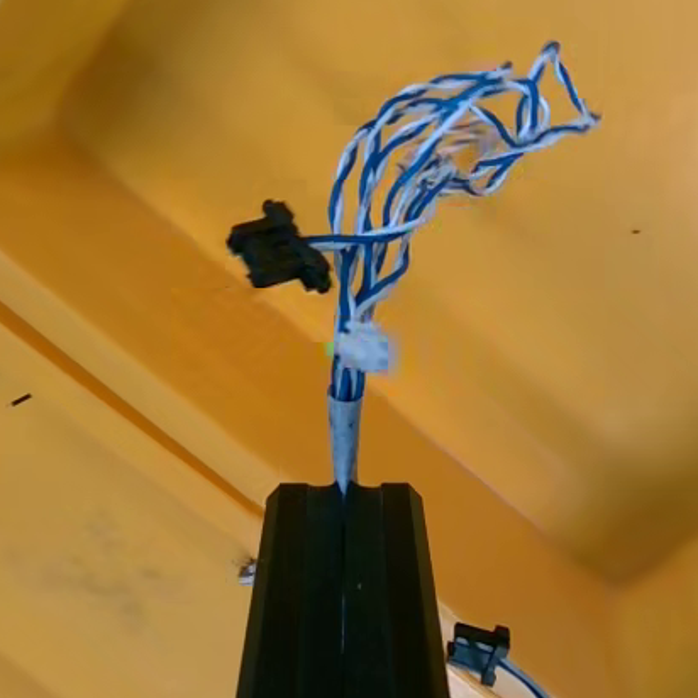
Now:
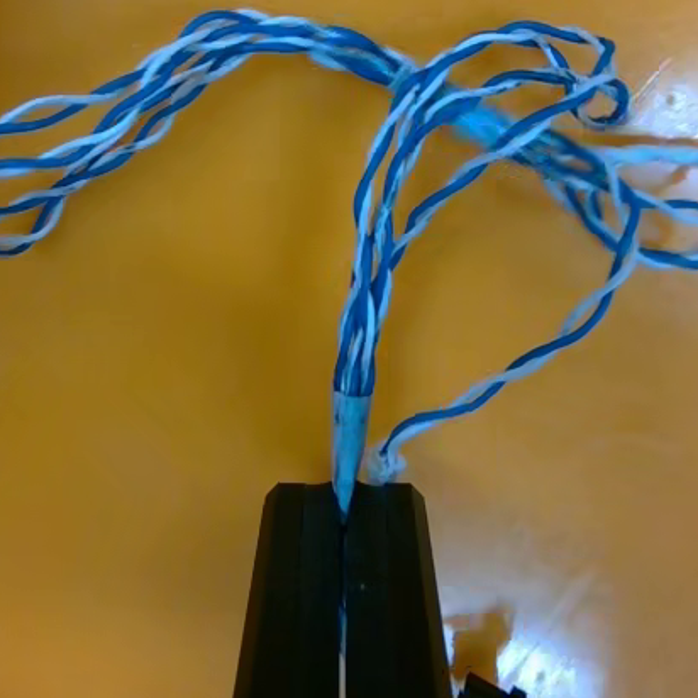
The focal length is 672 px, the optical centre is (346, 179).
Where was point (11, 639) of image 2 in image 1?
[283, 119]
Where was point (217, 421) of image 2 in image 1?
[416, 23]
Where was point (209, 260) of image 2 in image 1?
out of view
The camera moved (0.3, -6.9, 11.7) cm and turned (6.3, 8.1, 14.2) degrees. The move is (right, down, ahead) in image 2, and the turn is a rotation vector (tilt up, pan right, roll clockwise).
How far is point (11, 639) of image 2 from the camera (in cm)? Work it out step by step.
Match in image 1: (283, 119)
Lens distortion: too large to triangulate
Estimated depth ≈ 12.0 cm
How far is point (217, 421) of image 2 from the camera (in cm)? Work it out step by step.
Match in image 1: (416, 23)
Lens distortion: small
With the camera's turn undone = (416, 23) rotated by (-6.3, -8.1, -14.2) degrees = (291, 98)
Disparity in y = 98 - 421 = -323 px
Pixels from centre = 98 - 179 = -81 px
Depth = (focal length × move down - pixels from centre × move ahead) / disparity = (672 × (-6.9) - (-81) × 11.7) / (-323) = (-4636.8 - (-947.7)) / (-323) = -3689.1 / (-323) = 11.4 cm
